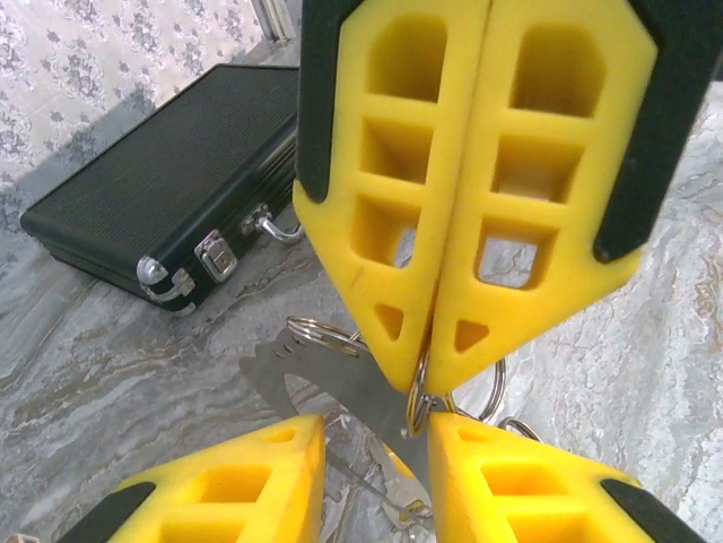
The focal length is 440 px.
Comparing how far pixel <591, 344> and pixel <192, 299> are from the camera, the nearer is pixel <591, 344>.
In this photo, of pixel <12, 230> and pixel <24, 475>, the one closer to the camera is pixel <24, 475>.
Out of pixel <140, 395> and pixel <443, 248>, the one further from the camera is pixel <140, 395>.
The depth of pixel <58, 489> is 28.9cm.
